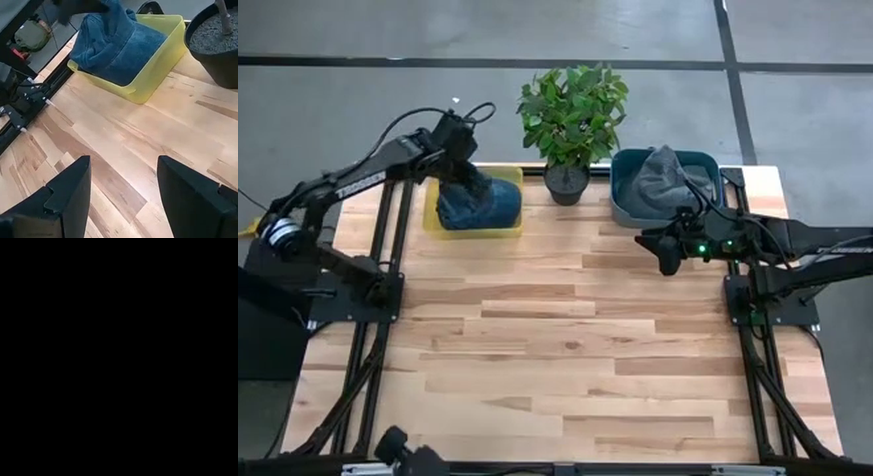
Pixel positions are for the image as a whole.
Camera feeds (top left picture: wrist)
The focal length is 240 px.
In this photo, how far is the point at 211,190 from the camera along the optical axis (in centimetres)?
7.1

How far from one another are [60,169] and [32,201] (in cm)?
46.0

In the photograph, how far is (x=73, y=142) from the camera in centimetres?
52.8

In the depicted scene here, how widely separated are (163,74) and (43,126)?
349 mm

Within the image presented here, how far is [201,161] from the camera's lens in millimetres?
352

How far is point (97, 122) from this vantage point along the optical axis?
0.52 metres

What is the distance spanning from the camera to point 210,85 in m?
0.42

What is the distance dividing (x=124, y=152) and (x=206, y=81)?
0.642ft

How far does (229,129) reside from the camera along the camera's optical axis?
35.7 centimetres

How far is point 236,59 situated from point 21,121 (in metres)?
0.56

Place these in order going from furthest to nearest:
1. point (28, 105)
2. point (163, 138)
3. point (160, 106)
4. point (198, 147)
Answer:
point (28, 105) > point (160, 106) > point (163, 138) > point (198, 147)

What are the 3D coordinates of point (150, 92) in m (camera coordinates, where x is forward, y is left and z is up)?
(0.475, -0.061, 0.052)

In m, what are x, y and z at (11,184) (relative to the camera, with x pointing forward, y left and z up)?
(0.560, 0.265, -0.161)

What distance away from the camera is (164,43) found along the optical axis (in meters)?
0.45

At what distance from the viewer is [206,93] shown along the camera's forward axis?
16.35 inches

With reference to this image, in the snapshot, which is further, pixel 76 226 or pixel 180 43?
pixel 180 43

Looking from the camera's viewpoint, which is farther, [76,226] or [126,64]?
[126,64]
